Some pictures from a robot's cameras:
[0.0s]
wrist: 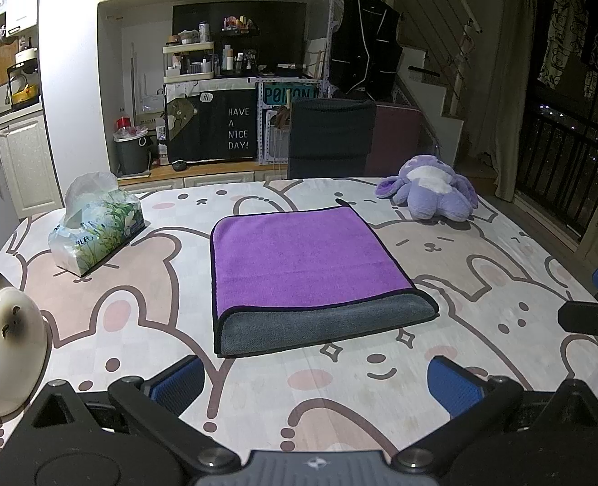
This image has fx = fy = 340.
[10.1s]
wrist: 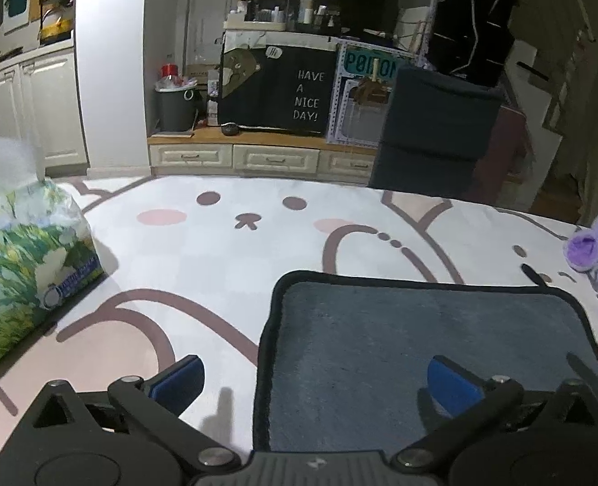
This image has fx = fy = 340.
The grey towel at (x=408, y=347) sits 20 cm from the camera.
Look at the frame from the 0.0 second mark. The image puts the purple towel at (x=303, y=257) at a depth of 55 cm.
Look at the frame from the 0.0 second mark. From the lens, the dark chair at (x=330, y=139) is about 140 cm away.
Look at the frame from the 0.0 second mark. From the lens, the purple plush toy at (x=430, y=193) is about 67 cm away.
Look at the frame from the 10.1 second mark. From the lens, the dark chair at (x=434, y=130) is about 94 cm away.
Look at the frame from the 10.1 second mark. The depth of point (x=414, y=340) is 21 cm.
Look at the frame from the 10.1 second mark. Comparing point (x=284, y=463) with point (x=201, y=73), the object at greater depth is point (x=201, y=73).
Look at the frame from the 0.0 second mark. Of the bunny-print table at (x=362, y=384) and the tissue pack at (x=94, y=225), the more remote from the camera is the tissue pack.
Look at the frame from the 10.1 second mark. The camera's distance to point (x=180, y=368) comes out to 12 cm.
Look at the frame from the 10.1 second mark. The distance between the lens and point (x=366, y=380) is 18 cm.
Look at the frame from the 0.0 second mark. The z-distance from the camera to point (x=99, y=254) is 50 cm.
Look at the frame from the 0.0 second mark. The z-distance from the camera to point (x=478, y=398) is 9 cm.
